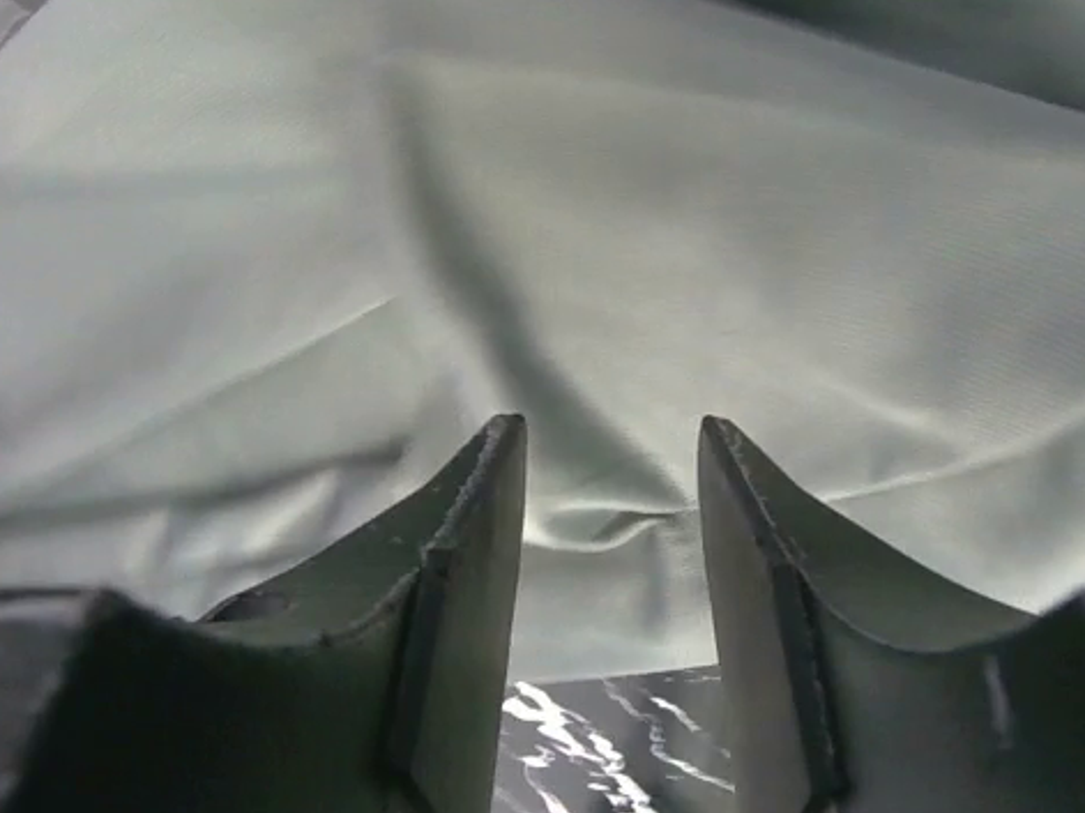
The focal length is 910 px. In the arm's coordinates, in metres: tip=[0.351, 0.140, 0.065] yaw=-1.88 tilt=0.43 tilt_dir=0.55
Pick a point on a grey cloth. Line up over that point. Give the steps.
Grey cloth: pixel (634, 97)
Where the gripper would land: (696, 280)
Offset right in the picture: about -0.013 m
Offset up in the picture: about 0.039 m
Picture right, in the arm's axes = (cos(yaw), sin(yaw)) = (cos(-1.88), sin(-1.88)) = (-0.304, -0.953)
Picture up, in the arm's axes = (-sin(yaw), cos(yaw)) = (0.953, -0.304)
Move = offset right * picture right + offset up * picture up = -0.013 * (-0.304, -0.953) + 0.039 * (0.953, -0.304) = (0.041, 0.001) m
Goal = tip + move = (0.351, 0.140) + (0.041, 0.001) = (0.392, 0.141) m
Length of the move = sqrt(0.041^2 + 0.001^2) = 0.041 m
Lined up already (within 0.02 m)? 0.041 >= 0.02, so no
